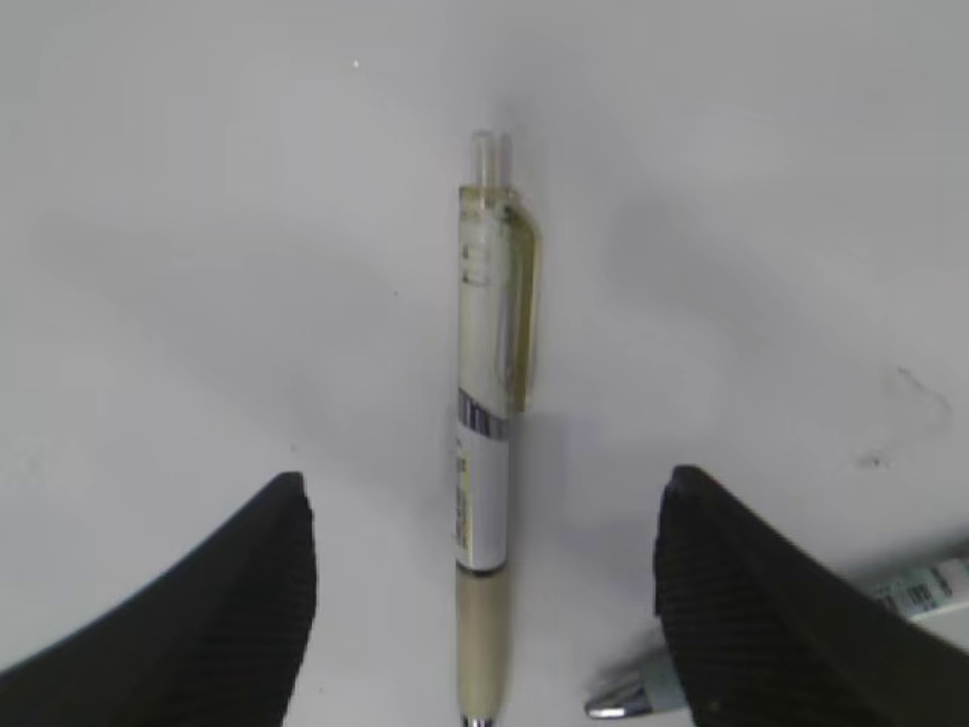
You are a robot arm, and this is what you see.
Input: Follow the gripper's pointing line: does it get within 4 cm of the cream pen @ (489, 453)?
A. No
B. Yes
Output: B
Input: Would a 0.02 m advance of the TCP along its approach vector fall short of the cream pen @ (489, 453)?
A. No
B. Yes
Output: B
